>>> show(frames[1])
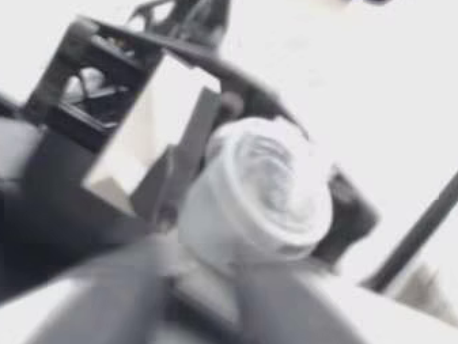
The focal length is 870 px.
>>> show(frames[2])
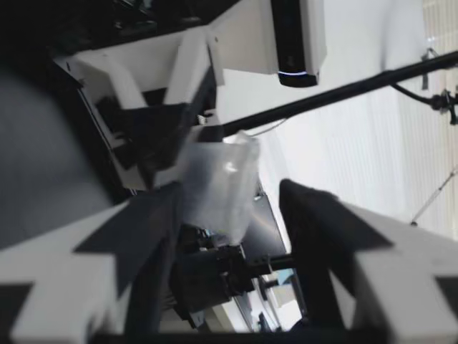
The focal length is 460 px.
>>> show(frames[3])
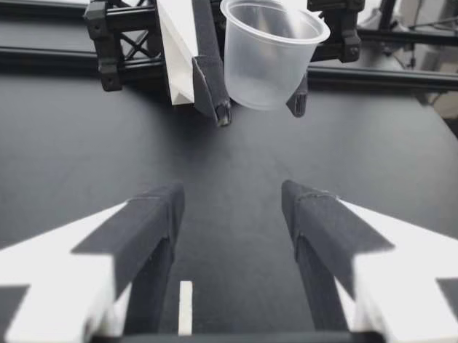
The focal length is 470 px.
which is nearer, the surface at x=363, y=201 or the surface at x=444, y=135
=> the surface at x=363, y=201
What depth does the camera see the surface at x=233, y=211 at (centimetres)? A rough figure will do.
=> 41 centimeters
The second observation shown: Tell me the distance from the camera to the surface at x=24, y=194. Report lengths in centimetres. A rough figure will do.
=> 41 centimeters
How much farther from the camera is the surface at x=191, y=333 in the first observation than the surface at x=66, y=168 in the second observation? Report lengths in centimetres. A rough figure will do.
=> 17 centimeters
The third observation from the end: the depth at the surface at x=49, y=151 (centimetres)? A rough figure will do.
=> 59 centimeters
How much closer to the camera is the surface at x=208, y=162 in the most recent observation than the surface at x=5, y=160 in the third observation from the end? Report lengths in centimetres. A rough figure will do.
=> 16 centimeters
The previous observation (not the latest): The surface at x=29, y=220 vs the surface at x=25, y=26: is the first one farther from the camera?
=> no
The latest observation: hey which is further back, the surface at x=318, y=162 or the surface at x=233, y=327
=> the surface at x=318, y=162
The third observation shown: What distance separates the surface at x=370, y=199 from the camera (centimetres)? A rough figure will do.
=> 44 centimeters
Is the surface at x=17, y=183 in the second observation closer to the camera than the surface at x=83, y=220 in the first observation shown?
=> yes
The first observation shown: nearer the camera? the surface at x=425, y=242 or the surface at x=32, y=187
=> the surface at x=32, y=187
